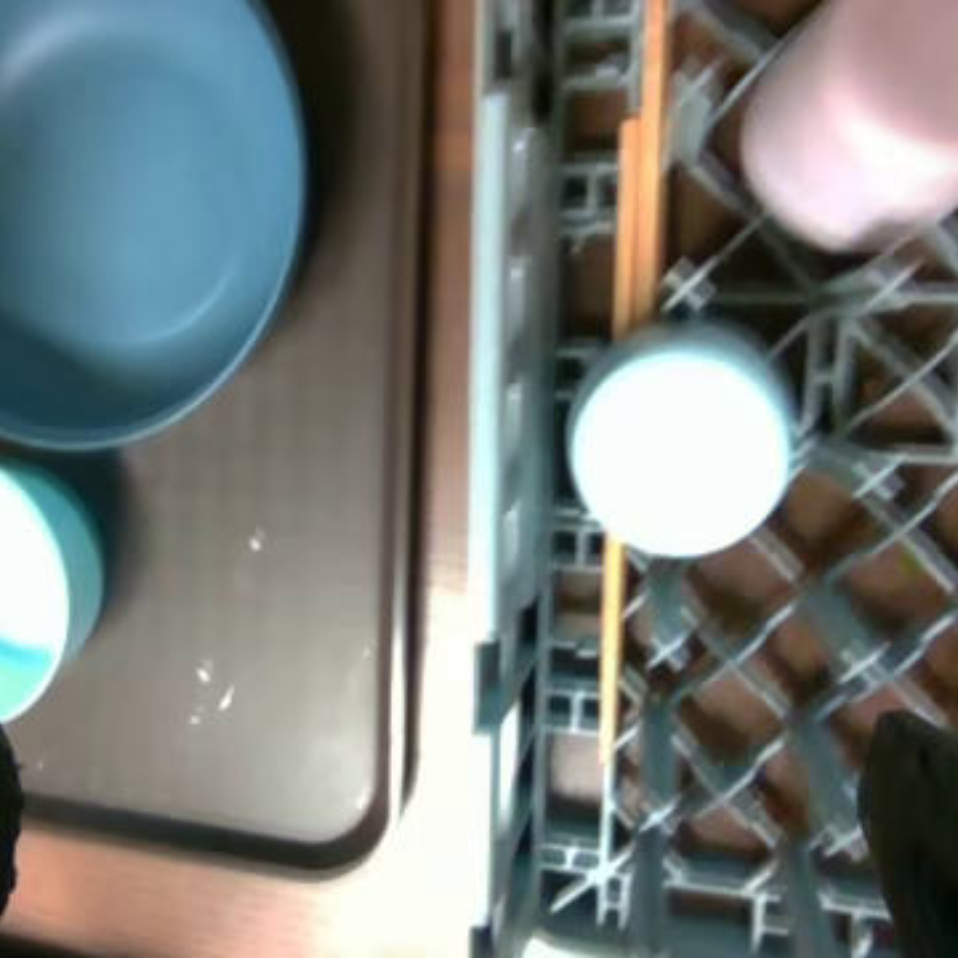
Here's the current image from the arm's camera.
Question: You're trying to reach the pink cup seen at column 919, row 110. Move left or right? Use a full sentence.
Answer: To bring the tool in line with the pink cup seen at column 919, row 110, nudge it right.

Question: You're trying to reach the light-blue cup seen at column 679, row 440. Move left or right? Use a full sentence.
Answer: To bring the tool in line with the light-blue cup seen at column 679, row 440, nudge it right.

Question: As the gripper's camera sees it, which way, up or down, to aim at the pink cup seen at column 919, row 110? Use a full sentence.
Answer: In image space, the end effector points at the pink cup seen at column 919, row 110 after moving up.

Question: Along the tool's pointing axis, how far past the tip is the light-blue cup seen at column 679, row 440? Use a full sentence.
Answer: The approach depth from the fingertips to the light-blue cup seen at column 679, row 440 is about 0.141 meters.

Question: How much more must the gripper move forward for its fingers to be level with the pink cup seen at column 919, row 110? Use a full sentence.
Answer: The approach depth from the fingertips to the pink cup seen at column 919, row 110 is about 0.153 meters.

